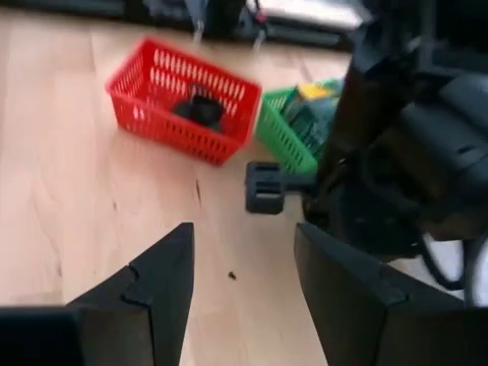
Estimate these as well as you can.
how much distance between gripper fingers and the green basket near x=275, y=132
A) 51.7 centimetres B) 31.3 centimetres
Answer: B
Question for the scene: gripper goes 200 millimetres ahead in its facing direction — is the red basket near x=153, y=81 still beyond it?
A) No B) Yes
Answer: B
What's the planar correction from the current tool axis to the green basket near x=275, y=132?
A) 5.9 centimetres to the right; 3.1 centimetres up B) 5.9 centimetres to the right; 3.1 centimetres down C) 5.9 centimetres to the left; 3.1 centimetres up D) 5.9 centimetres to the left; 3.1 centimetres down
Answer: B
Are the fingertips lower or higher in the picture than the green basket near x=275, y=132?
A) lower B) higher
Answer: A
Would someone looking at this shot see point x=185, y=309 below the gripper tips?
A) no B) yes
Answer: B
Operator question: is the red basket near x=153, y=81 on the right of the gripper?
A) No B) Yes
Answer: A
